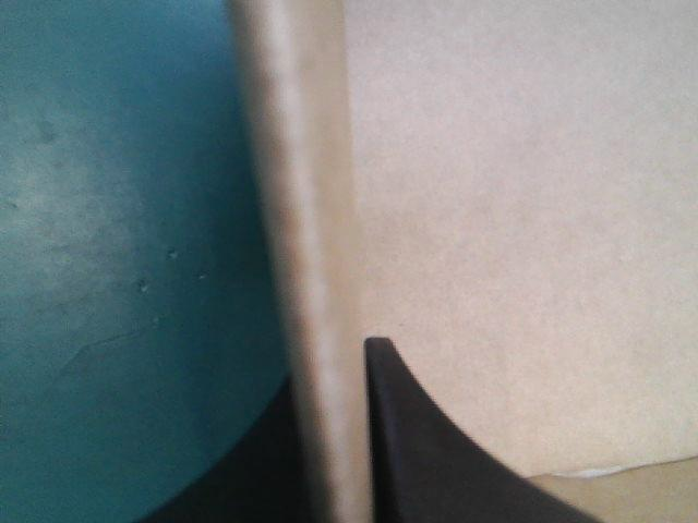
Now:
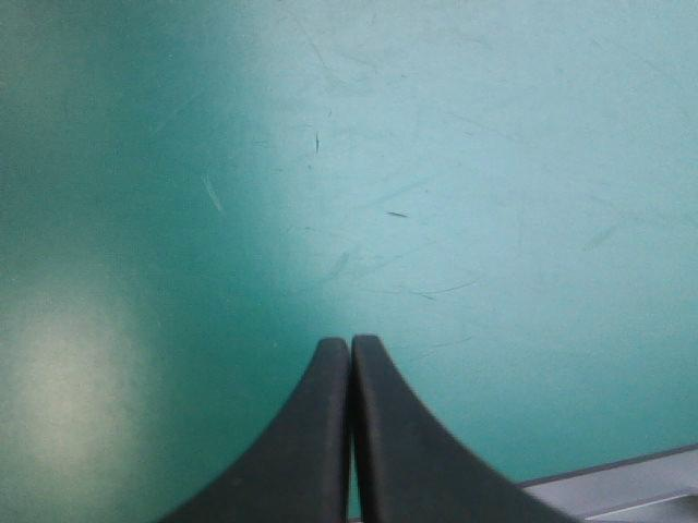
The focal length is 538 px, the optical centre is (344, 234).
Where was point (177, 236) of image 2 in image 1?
out of view
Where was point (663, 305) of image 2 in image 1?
out of view
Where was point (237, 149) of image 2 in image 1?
out of view
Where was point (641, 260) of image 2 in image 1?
out of view
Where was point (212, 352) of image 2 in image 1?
out of view
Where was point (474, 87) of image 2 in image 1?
out of view
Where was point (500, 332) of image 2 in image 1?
out of view
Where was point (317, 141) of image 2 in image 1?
out of view
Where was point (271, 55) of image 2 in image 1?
out of view
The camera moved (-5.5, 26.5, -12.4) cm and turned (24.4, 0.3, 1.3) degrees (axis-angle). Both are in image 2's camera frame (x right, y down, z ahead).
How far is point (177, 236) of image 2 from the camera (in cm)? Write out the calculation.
Same point in image 1: out of view, so can't triangulate
Depth by eye ≈ 24.0 cm
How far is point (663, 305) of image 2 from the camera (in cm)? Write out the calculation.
Same point in image 1: out of view, so can't triangulate
Depth by eye ≈ 26.2 cm
